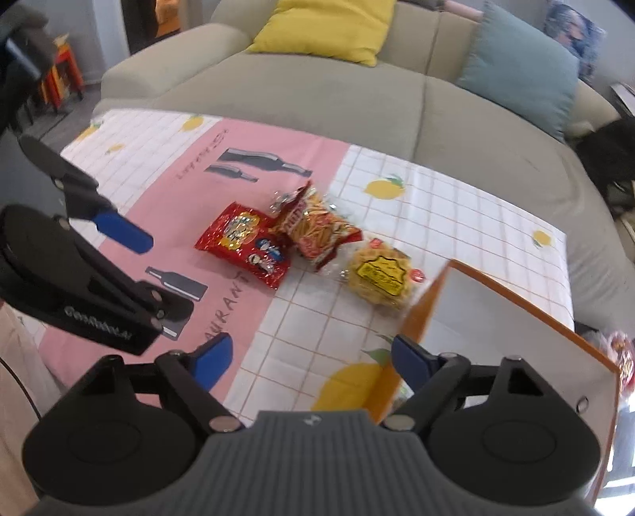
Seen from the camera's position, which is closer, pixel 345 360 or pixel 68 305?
pixel 68 305

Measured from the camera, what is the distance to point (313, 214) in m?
0.331

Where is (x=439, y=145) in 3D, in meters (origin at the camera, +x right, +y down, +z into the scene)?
(0.287, -0.278, 0.589)

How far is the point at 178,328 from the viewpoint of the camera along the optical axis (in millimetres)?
329

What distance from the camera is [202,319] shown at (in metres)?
0.338

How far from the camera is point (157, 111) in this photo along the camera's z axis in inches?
24.23

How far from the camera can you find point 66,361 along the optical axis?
0.285 meters

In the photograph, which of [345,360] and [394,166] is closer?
[345,360]

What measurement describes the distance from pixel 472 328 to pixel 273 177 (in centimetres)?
37.5

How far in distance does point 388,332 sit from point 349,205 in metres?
0.206

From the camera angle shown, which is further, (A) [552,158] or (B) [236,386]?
(A) [552,158]

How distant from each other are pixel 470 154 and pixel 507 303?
46.2 cm

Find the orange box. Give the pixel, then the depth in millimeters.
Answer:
[516, 326], 268 millimeters

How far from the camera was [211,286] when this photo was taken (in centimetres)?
36.3

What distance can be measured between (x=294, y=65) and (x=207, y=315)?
777 mm

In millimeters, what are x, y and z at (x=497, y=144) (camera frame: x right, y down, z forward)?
(471, -316, 604)

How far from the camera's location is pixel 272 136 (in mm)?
545

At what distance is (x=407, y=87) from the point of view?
741 mm
